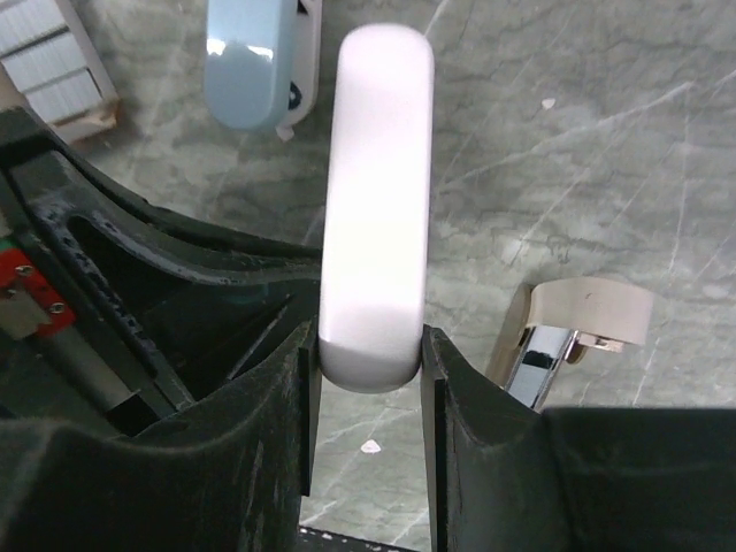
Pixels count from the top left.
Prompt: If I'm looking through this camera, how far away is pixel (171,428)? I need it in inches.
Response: 3.0

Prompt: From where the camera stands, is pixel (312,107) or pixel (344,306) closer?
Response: pixel (344,306)

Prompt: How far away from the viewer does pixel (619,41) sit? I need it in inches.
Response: 6.3

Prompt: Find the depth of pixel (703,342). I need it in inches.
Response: 7.8

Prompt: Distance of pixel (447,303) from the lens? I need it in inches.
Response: 8.4

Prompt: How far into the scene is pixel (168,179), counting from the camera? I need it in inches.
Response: 8.3

